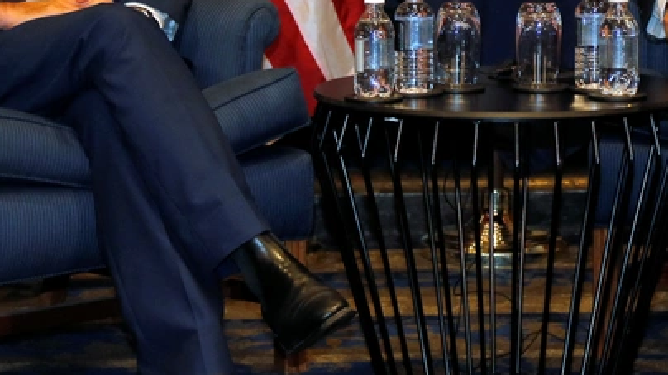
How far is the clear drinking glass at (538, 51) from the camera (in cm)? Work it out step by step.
Edges: (539, 0), (537, 90)
Real span ≈ 14.2 cm
Apparent span = √((539 - 537)² + (90 - 0)²) = 90 px
Focal length ≈ 1670 px
Depth = focal length · real span / apparent span = 1670 · 14.2 / 90 = 263.5 cm
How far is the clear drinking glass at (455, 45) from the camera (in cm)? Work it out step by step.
Edges: (457, 0), (457, 91)
Real span ≈ 14.4 cm
Apparent span = 91 - 0 = 91 px
Depth = focal length · real span / apparent span = 1670 · 14.4 / 91 = 264.3 cm
